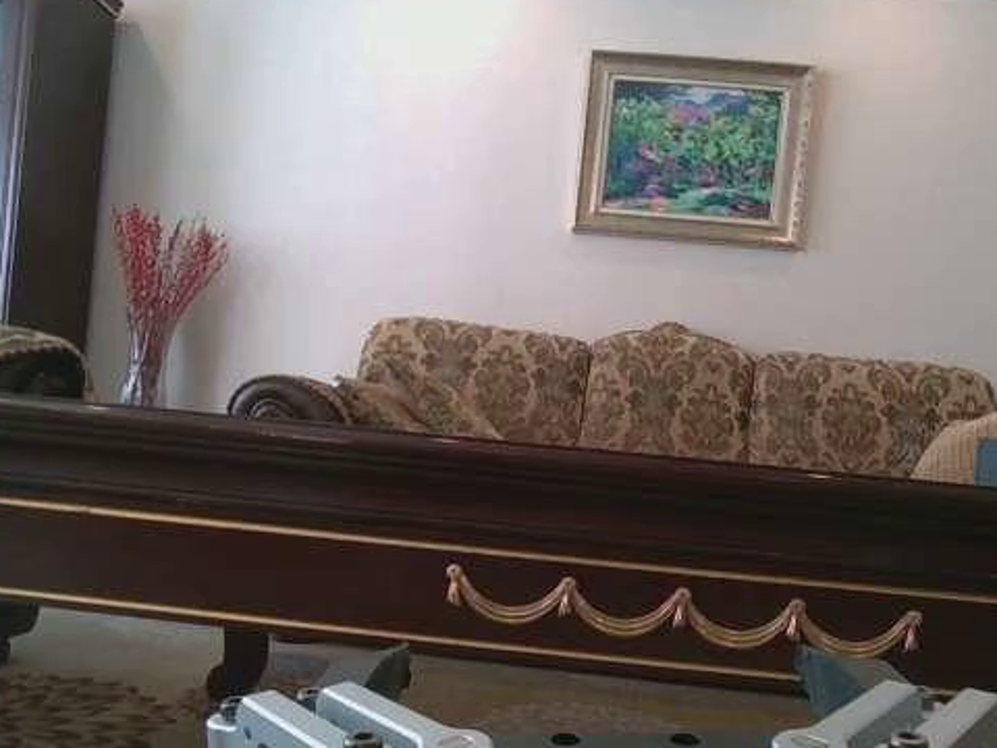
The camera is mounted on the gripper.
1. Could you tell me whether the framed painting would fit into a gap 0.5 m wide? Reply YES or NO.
NO
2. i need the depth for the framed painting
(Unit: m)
2.84 m
